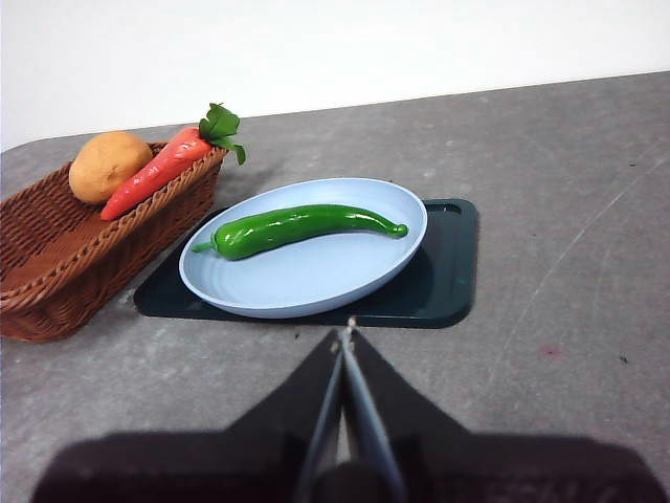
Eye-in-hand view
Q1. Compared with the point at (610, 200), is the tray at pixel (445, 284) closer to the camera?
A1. yep

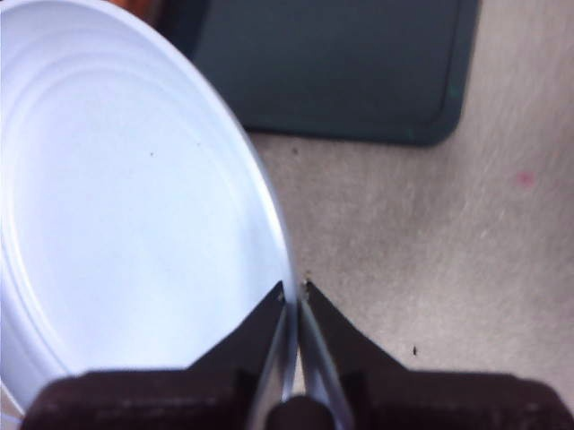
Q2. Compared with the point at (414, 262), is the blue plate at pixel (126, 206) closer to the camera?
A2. yep

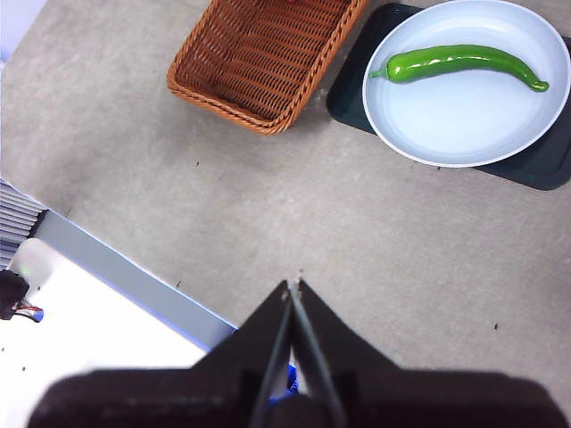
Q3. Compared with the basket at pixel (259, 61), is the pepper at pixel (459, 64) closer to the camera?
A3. yep

